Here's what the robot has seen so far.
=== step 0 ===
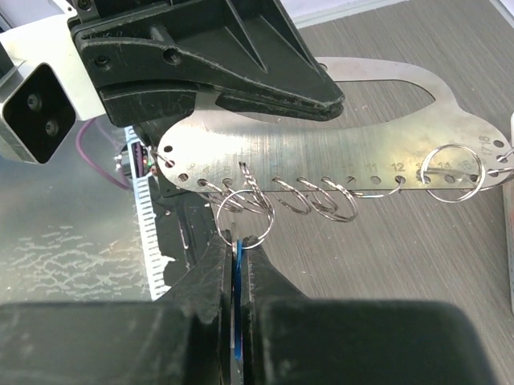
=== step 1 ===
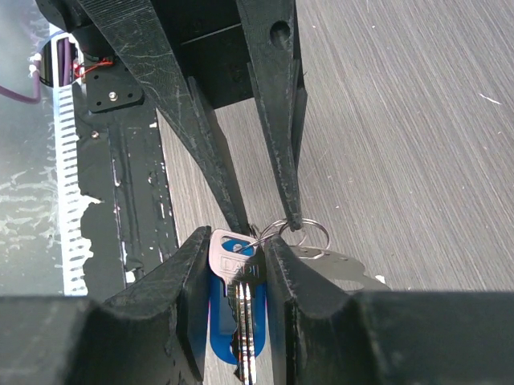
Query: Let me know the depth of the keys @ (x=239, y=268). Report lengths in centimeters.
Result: Maybe 12.6 cm.
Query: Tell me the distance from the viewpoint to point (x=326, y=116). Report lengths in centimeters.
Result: Looks like 40.3 cm.
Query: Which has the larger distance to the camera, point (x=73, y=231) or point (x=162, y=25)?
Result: Farther: point (x=73, y=231)
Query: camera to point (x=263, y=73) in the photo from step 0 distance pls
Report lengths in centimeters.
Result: It's 16.0 cm away.
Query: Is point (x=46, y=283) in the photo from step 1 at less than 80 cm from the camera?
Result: Yes
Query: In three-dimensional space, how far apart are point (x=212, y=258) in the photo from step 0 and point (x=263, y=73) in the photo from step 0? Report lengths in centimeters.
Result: Roughly 9.2 cm.
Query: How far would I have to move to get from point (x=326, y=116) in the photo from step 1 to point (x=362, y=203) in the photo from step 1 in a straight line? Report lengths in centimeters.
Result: That's roughly 11.0 cm.
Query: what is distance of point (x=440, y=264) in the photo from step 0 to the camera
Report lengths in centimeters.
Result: 54.9 cm from the camera.
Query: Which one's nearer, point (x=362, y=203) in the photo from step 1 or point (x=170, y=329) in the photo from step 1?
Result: Point (x=170, y=329) in the photo from step 1 is the nearer one.
